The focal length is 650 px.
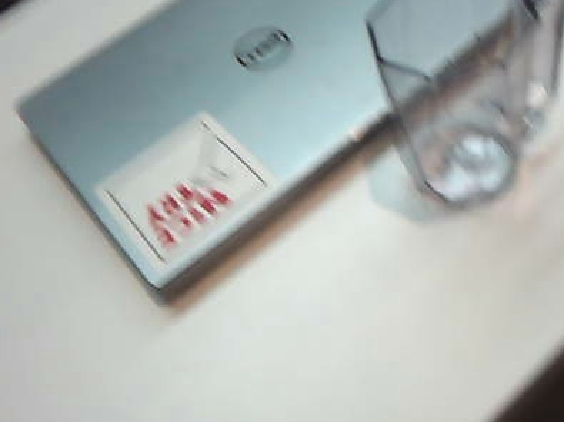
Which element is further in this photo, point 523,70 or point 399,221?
point 399,221

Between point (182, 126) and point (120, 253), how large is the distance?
93 millimetres

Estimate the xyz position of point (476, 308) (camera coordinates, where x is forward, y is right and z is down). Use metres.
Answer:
(0.325, 0.099, 0.050)

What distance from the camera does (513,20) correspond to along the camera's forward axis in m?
0.31

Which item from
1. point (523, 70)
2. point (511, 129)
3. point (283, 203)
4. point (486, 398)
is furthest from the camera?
point (283, 203)

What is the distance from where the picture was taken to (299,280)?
365mm

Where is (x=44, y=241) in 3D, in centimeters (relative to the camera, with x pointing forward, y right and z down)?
(43.8, -15.5, 2.0)

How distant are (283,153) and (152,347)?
138mm

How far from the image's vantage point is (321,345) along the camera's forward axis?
0.34m

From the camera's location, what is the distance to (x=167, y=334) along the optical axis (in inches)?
14.47

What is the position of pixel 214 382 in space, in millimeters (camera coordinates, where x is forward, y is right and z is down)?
(341, -35, 90)

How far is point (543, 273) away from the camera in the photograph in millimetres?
327

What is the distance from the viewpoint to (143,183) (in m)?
0.41

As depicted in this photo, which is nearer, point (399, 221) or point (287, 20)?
point (399, 221)

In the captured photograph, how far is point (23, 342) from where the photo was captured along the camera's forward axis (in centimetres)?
39.1

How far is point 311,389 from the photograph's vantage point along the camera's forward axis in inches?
12.75

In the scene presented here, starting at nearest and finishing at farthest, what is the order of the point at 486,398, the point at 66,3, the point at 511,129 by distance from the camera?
the point at 486,398, the point at 511,129, the point at 66,3

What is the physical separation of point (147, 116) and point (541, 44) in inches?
10.16

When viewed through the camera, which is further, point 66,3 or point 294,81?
point 66,3

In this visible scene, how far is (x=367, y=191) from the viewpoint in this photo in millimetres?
390

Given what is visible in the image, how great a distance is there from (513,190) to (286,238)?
0.440 feet

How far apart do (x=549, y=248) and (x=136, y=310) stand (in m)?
0.23

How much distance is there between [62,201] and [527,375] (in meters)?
0.32
